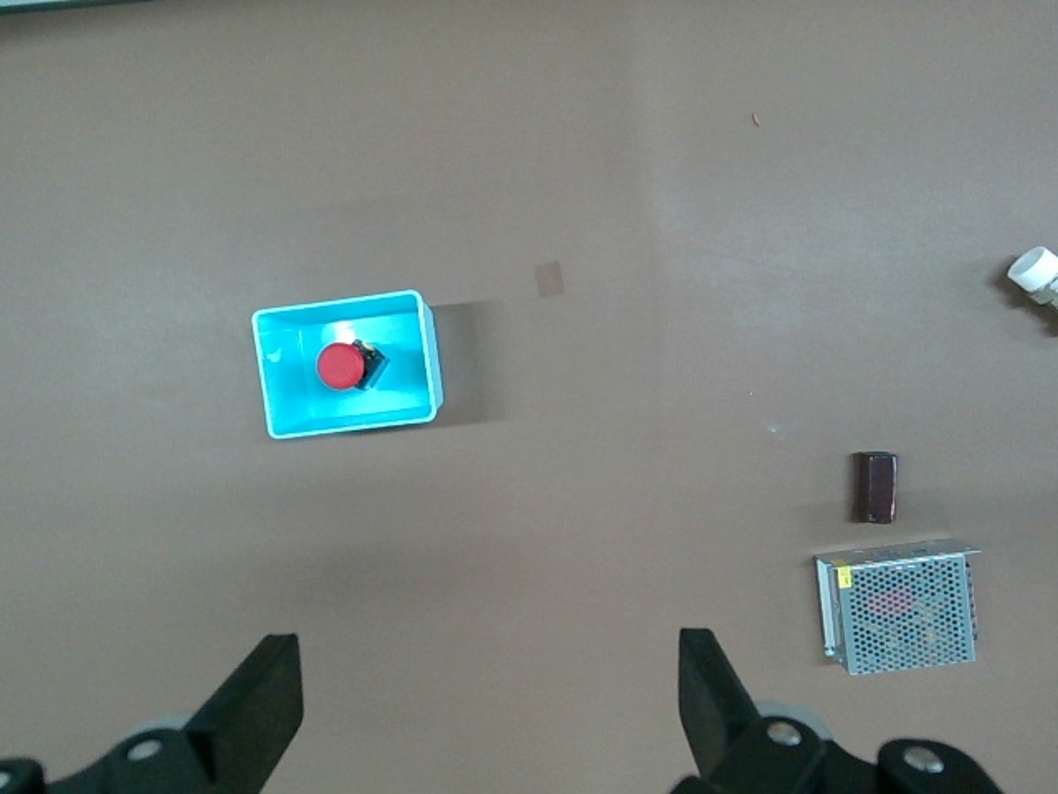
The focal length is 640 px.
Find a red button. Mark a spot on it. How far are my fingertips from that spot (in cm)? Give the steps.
Where the fingertips would meet: at (493, 646), depth: about 16.4 cm
Red button: at (339, 364), depth: about 52.1 cm
Ahead = object depth - fingertip depth = 52.1 - 16.4 = 35.7 cm
Right of the fingertips: about -14.8 cm
Down from the fingertips: about -9.4 cm
Distance = sqrt(ahead^2 + right^2 + down^2) = sqrt(35.7^2 + (-14.8)^2 + (-9.4)^2) = 39.8 cm
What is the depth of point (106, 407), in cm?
61.2
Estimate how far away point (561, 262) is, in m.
0.581
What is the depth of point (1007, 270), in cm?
56.1
